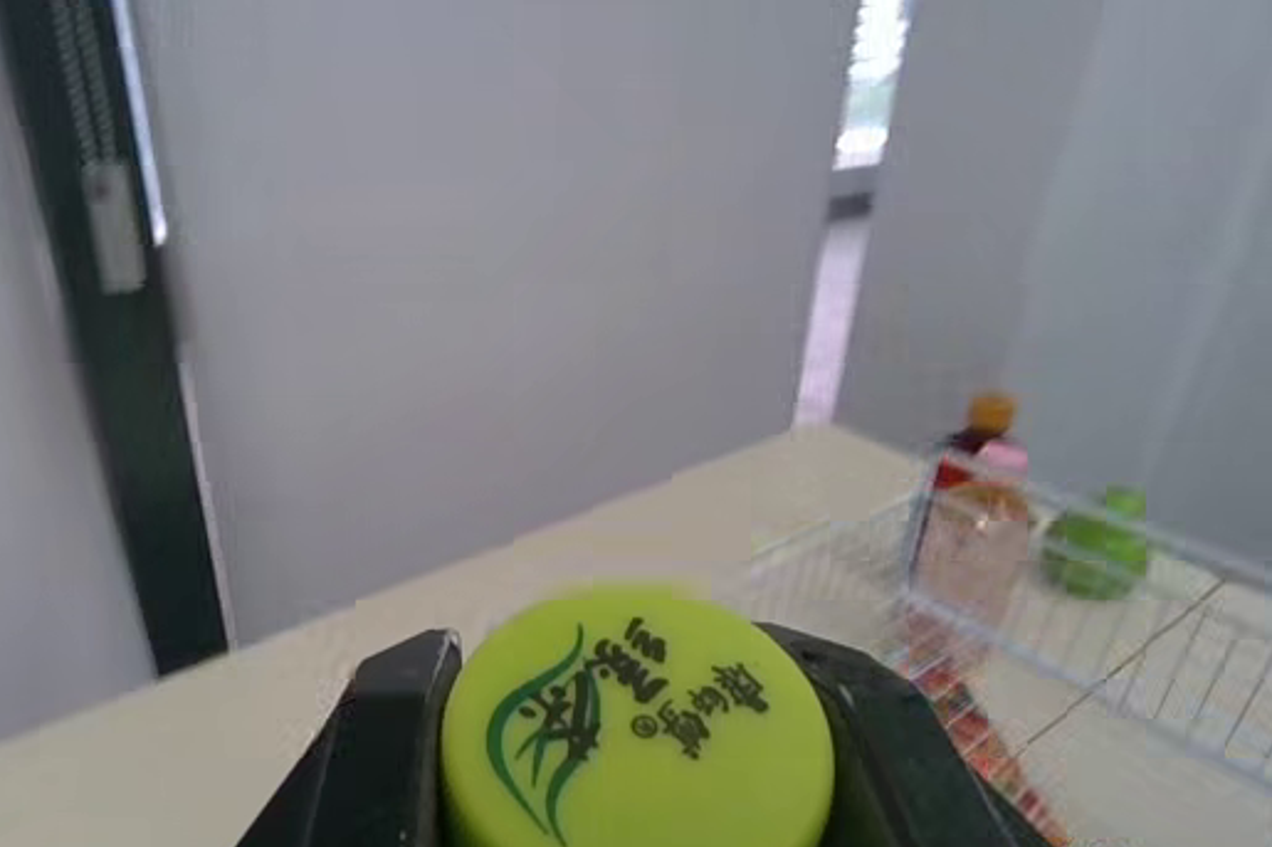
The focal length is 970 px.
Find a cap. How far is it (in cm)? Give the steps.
Position in the image: (638, 746)
Edges: (445, 805), (828, 805)
Span in the image = 828 − 445 = 383 px
True span ≈ 2.8 cm
Depth = focal length × true span ÷ span in the image = 970 × 2.8 ÷ 383 = 7.1 cm
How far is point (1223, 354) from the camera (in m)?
0.893
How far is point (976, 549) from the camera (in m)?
0.616
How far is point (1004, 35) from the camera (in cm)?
86.8
